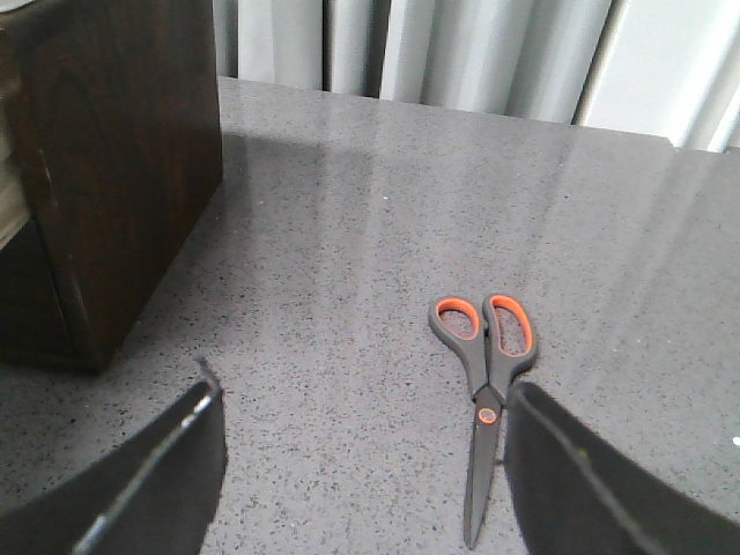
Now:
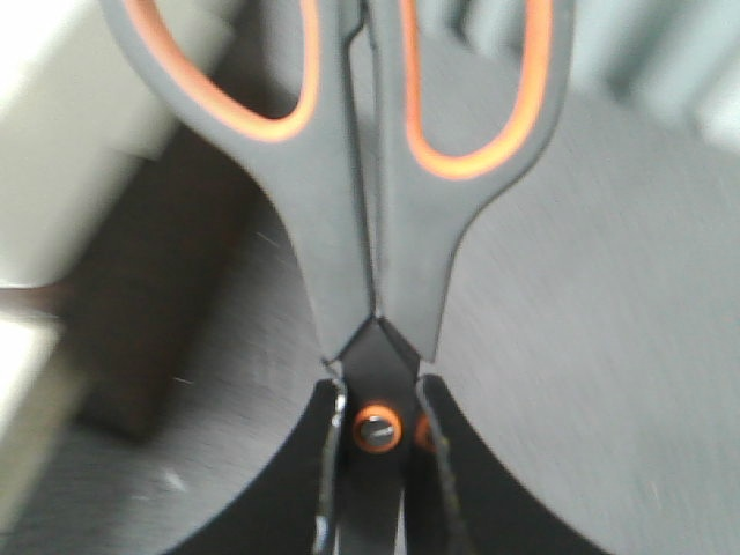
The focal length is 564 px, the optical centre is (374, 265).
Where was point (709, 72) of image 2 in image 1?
[571, 68]
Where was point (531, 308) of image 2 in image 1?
[478, 238]
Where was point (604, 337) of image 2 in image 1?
[551, 249]
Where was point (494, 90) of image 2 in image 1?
[403, 115]
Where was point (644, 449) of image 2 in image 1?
[619, 319]
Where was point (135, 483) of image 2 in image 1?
[99, 405]
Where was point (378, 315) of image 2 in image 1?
moved
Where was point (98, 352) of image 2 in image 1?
[61, 145]
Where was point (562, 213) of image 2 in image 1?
[486, 178]
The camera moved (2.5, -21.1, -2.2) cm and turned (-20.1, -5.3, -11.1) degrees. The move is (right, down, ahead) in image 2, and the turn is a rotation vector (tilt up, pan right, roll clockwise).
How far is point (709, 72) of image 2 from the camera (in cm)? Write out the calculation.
In image 1: (571, 68)
Lens distortion: small
With the camera's turn undone = (571, 68) rotated by (20.1, 5.3, 11.1) degrees = (747, -149)
Shift in y = -149 - 72 = -221 px
Pixels from centre = -149 - 265 = -414 px
Depth = (focal length × move down - pixels from centre × move ahead) / shift = (564 × (-21.1) - (-414) × (-2.2)) / (-221) = (-11900.4 - 910.8) / (-221) = -12811.2 / (-221) = 58.0 cm
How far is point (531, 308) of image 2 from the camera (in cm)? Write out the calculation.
In image 1: (478, 238)
Lens distortion: small
With the camera's turn undone = (478, 238) rotated by (20.1, 5.3, 11.1) degrees = (568, 55)
Shift in y = 55 - 308 = -253 px
Pixels from centre = 55 - 265 = -210 px
Depth = (focal length × move down - pixels from centre × move ahead) / shift = (564 × (-21.1) - (-210) × (-2.2)) / (-253) = (-11900.4 - 462) / (-253) = -12362.4 / (-253) = 48.9 cm
